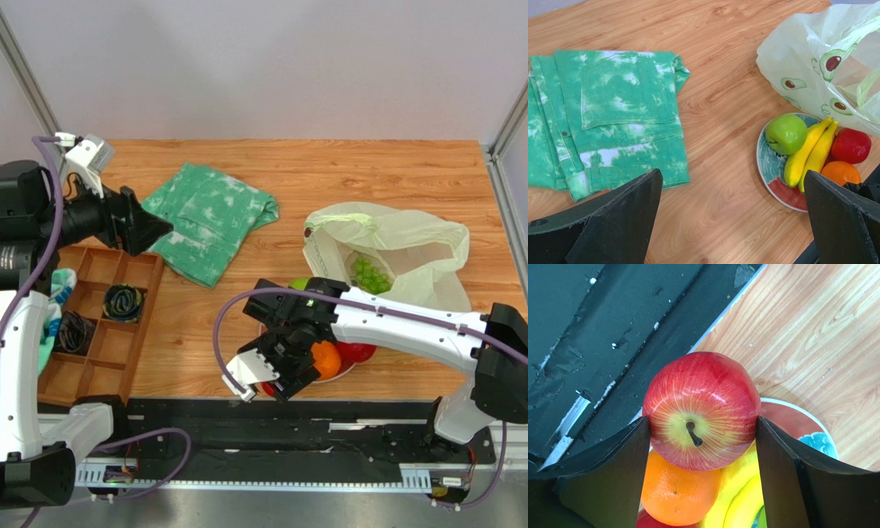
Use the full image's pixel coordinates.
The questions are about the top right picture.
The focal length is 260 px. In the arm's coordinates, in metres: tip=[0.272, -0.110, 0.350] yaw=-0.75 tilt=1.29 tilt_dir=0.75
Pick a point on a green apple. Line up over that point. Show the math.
Green apple: pixel (785, 133)
Where the gripper would land: (687, 228)
Offset right in the image ≈ 0.165 m
Offset up in the image ≈ 0.169 m
Image right, in the arm's axes = (cos(yaw), sin(yaw)) = (cos(-0.75), sin(-0.75)) = (0.732, -0.682)
Image up, in the arm's axes = (-sin(yaw), cos(yaw)) = (0.682, 0.732)
Move = offset right × image right + offset up × image up = 0.165 × (0.732, -0.682) + 0.169 × (0.682, 0.732) = (0.236, 0.011) m
New position = tip + move = (0.272, -0.110) + (0.236, 0.011) = (0.508, -0.099) m
Length of the move = √(0.236² + 0.011²) = 0.236 m
Lined up before the move (within 0.02 m)? 0.236 ≥ 0.02, so no
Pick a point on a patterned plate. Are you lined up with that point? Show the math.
Patterned plate: pixel (769, 172)
Where the gripper would land: (687, 228)
Offset right in the image ≈ 0.153 m
Offset up in the image ≈ 0.110 m
Image right, in the arm's axes = (cos(yaw), sin(yaw)) = (cos(-0.75), sin(-0.75)) = (0.732, -0.682)
Image up, in the arm's axes = (-sin(yaw), cos(yaw)) = (0.682, 0.732)
Move = offset right × image right + offset up × image up = 0.153 × (0.732, -0.682) + 0.110 × (0.682, 0.732) = (0.187, -0.024) m
New position = tip + move = (0.272, -0.110) + (0.187, -0.024) = (0.459, -0.134) m
Length of the move = √(0.187² + (-0.024)²) = 0.189 m
Lined up (within 0.02 m)? 0.189 ≥ 0.02, so no
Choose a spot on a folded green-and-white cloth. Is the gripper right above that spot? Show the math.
Folded green-and-white cloth: pixel (601, 113)
Where the gripper would land: (687, 228)
Offset right in the image ≈ -0.168 m
Offset up in the image ≈ 0.186 m
Image right, in the arm's axes = (cos(yaw), sin(yaw)) = (cos(-0.75), sin(-0.75)) = (0.732, -0.682)
Image up, in the arm's axes = (-sin(yaw), cos(yaw)) = (0.682, 0.732)
Move = offset right × image right + offset up × image up = -0.168 × (0.732, -0.682) + 0.186 × (0.682, 0.732) = (0.004, 0.251) m
New position = tip + move = (0.272, -0.110) + (0.004, 0.251) = (0.276, 0.141) m
Length of the move = √(0.004² + 0.251²) = 0.251 m
Lined up (within 0.02 m)? 0.251 ≥ 0.02, so no
